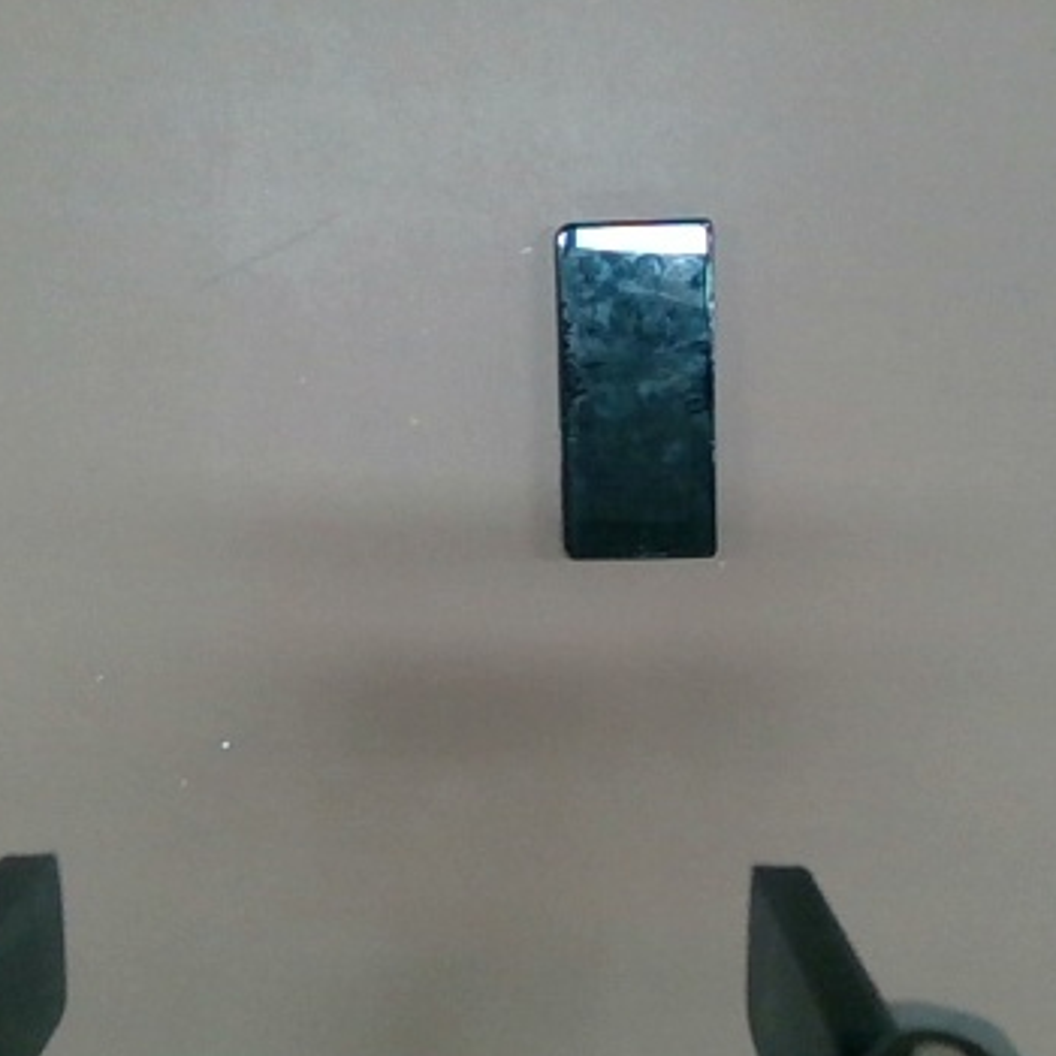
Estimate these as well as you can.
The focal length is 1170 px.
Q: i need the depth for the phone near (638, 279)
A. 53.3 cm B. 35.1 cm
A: A.
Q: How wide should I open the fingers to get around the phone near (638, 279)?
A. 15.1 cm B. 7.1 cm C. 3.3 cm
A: B.
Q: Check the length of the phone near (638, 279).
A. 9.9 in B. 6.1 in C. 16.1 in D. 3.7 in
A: B.
